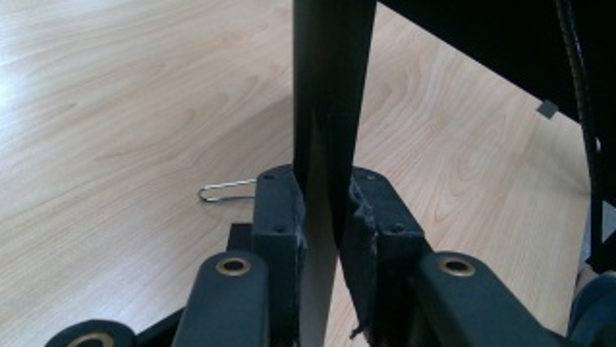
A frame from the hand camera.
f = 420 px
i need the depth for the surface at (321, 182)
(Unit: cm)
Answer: Approximately 9.1 cm
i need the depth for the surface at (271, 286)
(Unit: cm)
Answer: Approximately 8.0 cm
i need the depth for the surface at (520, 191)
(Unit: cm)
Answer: Approximately 45.2 cm
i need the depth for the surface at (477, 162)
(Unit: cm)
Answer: Approximately 45.9 cm
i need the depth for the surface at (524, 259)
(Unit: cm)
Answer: Approximately 38.3 cm
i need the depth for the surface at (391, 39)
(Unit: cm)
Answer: Approximately 58.9 cm
